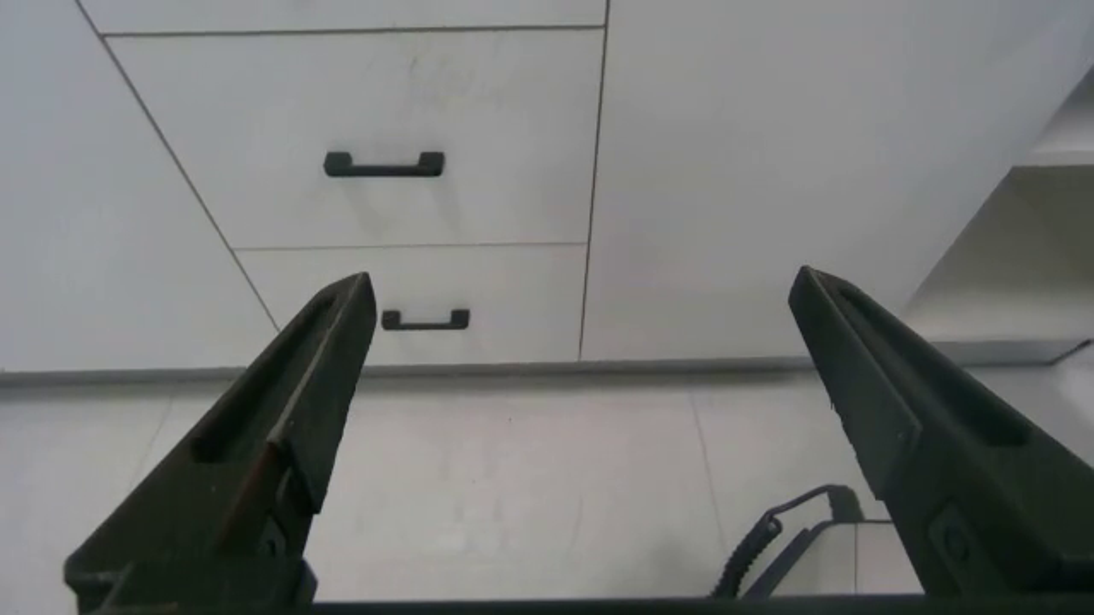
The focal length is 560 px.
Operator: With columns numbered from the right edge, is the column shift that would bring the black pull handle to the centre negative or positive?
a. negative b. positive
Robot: a.
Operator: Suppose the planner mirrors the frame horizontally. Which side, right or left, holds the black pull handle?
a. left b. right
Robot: b.
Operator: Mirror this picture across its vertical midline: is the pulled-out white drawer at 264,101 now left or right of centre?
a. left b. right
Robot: b.
